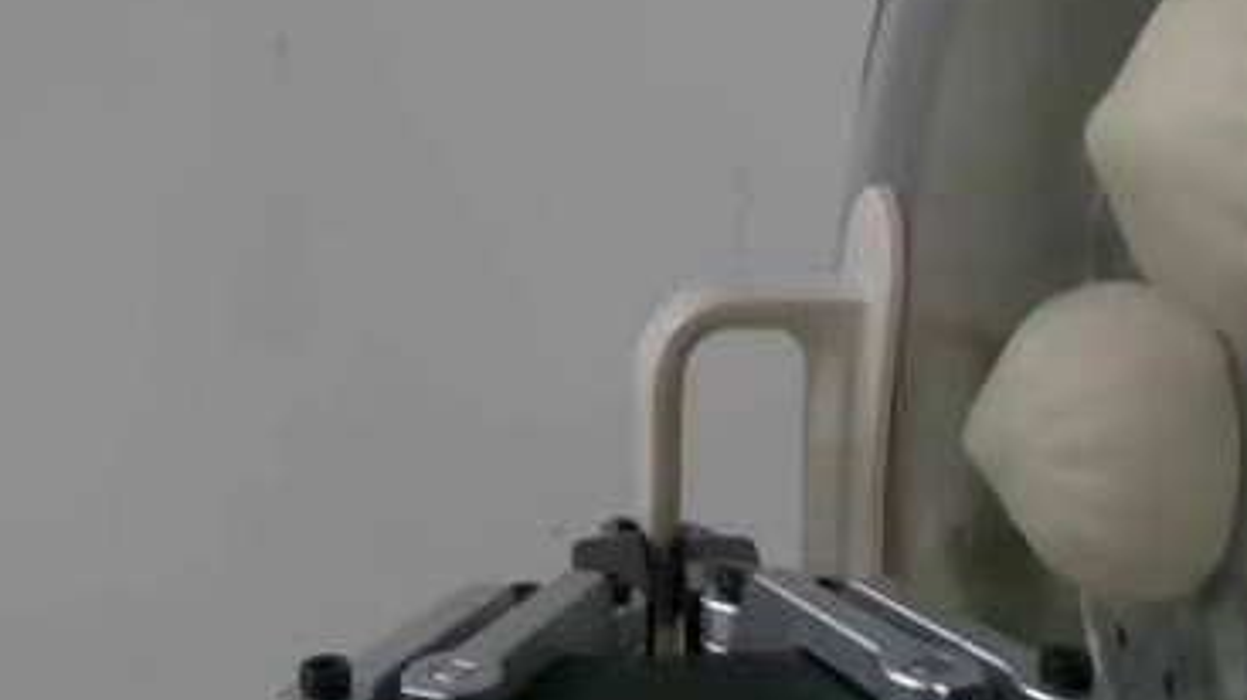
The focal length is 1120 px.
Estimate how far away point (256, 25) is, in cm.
53.0
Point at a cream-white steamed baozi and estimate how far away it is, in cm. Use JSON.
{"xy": [1102, 436], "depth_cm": 25.3}
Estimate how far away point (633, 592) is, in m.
0.217
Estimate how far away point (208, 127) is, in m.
0.531
